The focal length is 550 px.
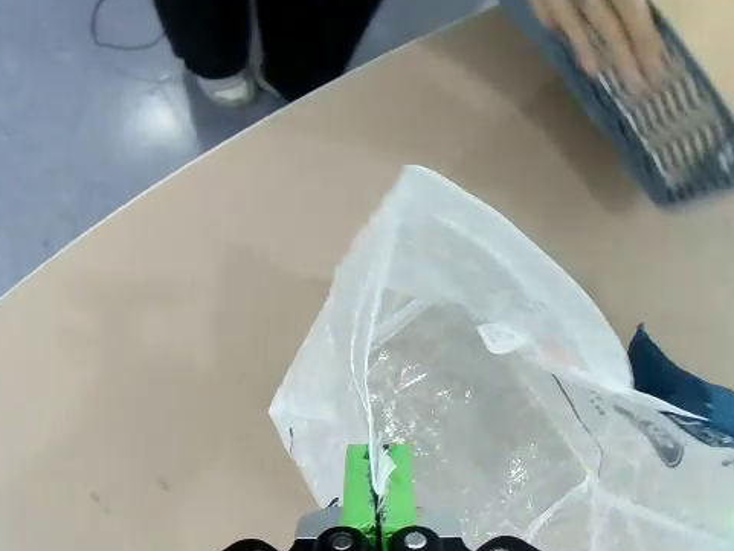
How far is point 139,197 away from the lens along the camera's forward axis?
0.38 metres

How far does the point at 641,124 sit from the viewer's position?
0.31m

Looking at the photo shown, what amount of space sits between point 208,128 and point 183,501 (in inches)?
38.58

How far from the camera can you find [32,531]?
348 mm

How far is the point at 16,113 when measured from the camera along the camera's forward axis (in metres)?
1.10

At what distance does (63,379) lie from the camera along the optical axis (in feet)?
1.21

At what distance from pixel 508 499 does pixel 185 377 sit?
26.5cm

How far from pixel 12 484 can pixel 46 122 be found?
1038 millimetres

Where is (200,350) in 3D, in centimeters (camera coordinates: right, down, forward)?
(-12.3, 5.4, 39.3)

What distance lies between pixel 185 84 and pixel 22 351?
97.9 centimetres

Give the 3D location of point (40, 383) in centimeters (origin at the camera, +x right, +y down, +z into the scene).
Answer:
(-24.8, 7.7, 36.3)

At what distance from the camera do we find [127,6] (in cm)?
118.0

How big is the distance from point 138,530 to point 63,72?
3.819 feet

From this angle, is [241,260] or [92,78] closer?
[241,260]

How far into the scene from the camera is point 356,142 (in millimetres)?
412

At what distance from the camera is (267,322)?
40.1 cm

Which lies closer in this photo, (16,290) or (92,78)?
(16,290)

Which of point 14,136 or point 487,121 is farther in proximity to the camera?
point 14,136

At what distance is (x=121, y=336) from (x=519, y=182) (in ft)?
1.10

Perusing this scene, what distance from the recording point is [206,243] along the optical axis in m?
0.39

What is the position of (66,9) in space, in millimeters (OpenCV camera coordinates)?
(-754, -684, 1145)
